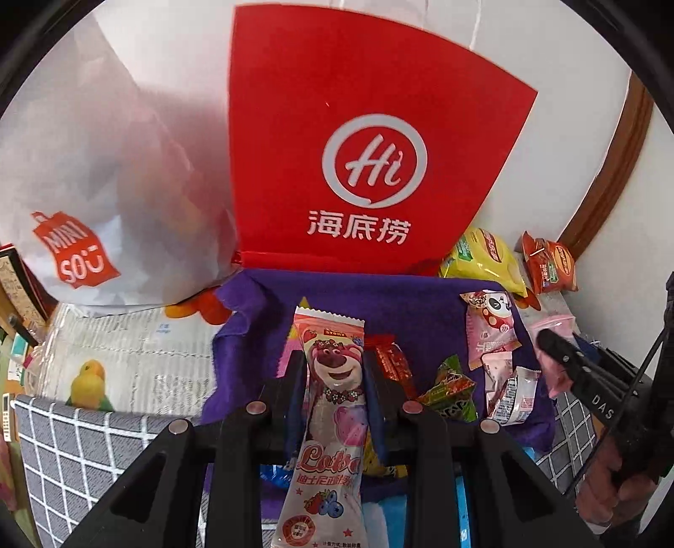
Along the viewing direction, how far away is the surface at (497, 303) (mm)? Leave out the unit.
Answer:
246
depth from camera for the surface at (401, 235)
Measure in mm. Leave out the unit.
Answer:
240
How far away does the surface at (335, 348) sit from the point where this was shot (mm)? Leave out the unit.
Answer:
116
